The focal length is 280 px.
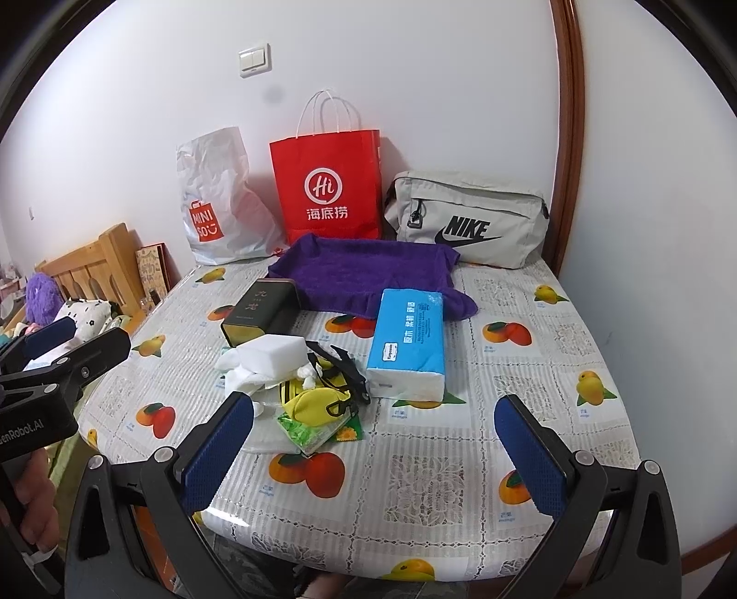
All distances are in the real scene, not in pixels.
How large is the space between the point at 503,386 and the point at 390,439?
16.1 centimetres

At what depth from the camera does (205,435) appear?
7.3 centimetres

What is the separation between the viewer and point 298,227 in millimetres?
643

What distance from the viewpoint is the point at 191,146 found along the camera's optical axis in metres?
0.423

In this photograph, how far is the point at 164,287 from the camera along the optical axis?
83.5cm

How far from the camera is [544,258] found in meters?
0.723

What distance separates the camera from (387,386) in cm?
32.1

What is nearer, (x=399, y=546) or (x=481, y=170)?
(x=399, y=546)

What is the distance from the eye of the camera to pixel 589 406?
0.944 ft

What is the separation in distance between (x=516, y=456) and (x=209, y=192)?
0.665 meters

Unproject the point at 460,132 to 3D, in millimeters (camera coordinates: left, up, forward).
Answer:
(-212, 447, 574)

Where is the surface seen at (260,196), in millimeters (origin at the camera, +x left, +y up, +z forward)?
(318, 327, 703)

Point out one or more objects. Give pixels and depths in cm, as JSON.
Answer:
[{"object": "green packet", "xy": [307, 431], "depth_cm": 26.8}, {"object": "fruit-printed worktop", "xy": [461, 461], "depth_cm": 26.3}, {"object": "yellow fabric pouch", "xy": [318, 402], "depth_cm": 26.8}]

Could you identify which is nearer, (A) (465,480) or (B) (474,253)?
(A) (465,480)

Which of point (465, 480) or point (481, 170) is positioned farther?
point (481, 170)

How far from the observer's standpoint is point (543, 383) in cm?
33.4

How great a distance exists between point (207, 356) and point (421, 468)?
0.360 metres

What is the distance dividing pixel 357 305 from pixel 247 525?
351mm
